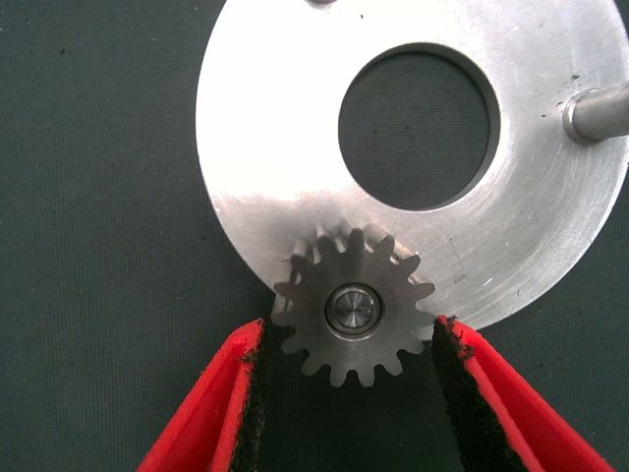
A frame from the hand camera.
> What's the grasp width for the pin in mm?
13 mm
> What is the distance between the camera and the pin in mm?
93 mm
